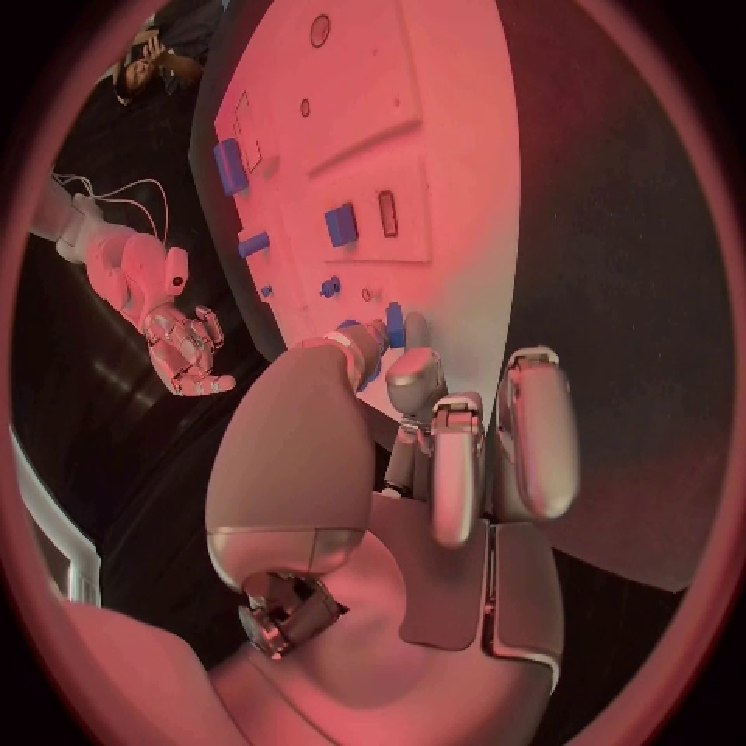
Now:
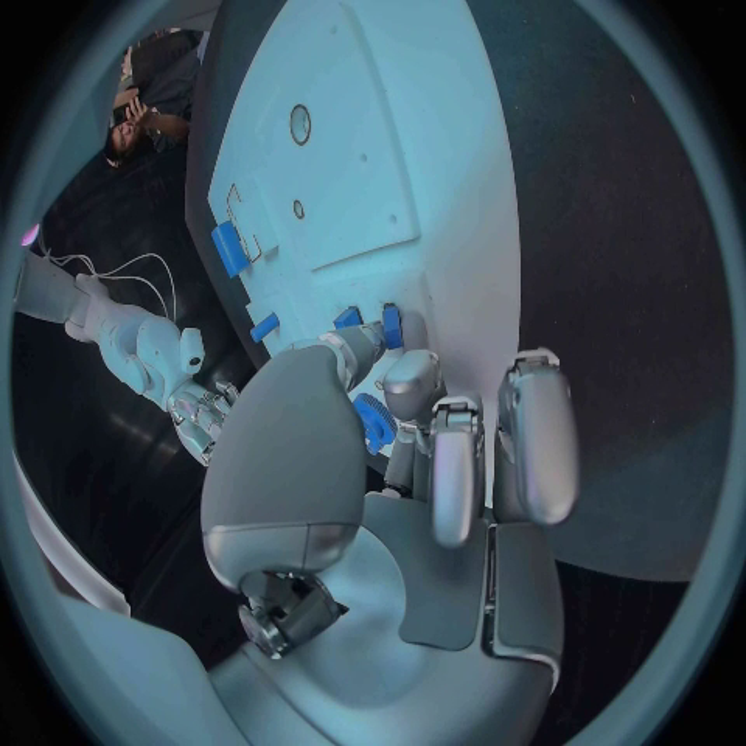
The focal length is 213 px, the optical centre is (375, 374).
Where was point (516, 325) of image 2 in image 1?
[519, 216]
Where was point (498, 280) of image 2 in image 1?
[500, 165]
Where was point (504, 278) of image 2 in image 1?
[506, 164]
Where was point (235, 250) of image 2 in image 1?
[234, 167]
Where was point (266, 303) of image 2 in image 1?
[258, 221]
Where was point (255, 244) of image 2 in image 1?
[256, 150]
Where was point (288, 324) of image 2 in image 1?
[278, 244]
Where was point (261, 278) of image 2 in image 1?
[257, 196]
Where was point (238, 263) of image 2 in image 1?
[236, 180]
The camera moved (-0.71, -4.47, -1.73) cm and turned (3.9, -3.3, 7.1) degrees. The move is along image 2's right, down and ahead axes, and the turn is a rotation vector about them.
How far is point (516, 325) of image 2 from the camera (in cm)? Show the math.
Same point in image 1: (519, 216)
Lens distortion: too large to triangulate
Estimated depth ≈ 9.6 cm
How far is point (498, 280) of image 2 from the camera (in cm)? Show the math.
Same point in image 1: (500, 165)
Lens distortion: too large to triangulate
Estimated depth ≈ 9.1 cm
